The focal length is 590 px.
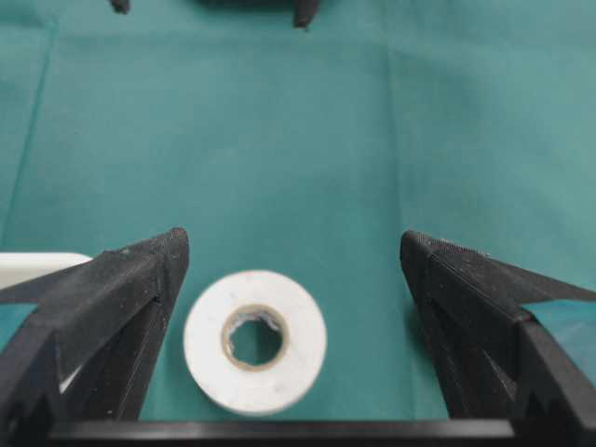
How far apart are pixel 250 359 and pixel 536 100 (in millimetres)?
273

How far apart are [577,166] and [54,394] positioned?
39.2cm

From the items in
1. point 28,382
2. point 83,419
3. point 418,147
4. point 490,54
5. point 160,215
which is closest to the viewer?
point 28,382

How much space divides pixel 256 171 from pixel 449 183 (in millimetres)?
127

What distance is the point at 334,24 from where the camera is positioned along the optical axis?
44.5cm

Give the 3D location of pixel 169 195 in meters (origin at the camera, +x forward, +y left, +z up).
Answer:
(0.378, 0.076, 0.016)

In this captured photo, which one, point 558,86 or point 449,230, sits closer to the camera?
point 449,230

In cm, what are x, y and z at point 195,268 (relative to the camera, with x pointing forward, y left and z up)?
(35.7, 5.6, -3.0)

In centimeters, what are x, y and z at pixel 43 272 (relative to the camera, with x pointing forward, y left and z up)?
(31.4, 13.0, -2.8)

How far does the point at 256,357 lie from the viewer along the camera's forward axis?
0.335 metres

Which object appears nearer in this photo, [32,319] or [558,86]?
[32,319]

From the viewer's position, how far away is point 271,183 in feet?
1.261

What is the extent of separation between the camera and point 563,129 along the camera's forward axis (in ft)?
1.353

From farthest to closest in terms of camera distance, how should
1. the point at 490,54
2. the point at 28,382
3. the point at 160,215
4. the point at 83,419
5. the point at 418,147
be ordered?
the point at 490,54 > the point at 418,147 > the point at 160,215 > the point at 83,419 > the point at 28,382

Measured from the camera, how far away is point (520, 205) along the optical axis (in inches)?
15.15

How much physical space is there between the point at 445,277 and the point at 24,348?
0.283 feet

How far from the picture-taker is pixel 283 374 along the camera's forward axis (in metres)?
0.314

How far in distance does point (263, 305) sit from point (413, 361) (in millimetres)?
92

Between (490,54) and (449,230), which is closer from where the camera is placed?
(449,230)

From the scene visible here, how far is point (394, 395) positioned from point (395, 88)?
213 mm

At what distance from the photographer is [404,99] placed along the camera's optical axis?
0.418 m

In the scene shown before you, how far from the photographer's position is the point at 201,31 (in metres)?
0.438

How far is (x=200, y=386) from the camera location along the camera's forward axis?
31.0 cm
